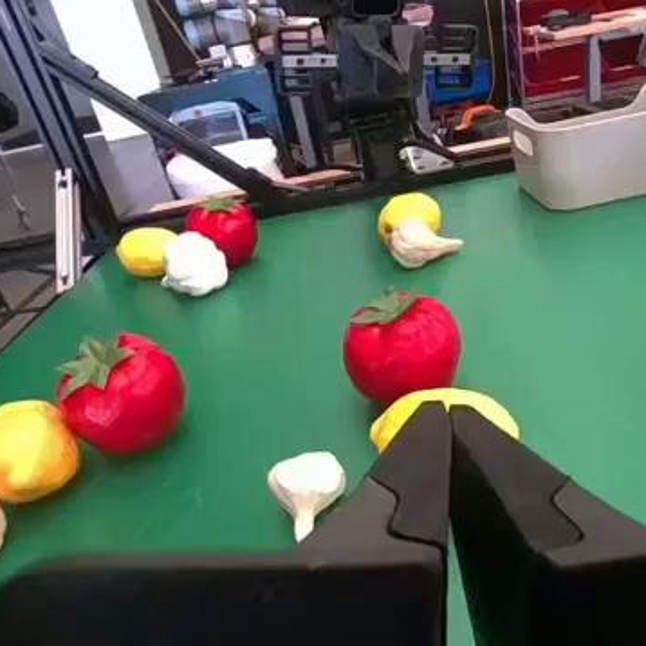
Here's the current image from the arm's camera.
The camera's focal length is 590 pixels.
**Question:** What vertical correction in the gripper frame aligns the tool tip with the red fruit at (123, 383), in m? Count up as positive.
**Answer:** -0.087

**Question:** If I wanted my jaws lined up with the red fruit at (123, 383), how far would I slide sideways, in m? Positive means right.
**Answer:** -0.160

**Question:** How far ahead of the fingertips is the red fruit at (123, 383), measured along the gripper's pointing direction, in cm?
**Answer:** 19.5

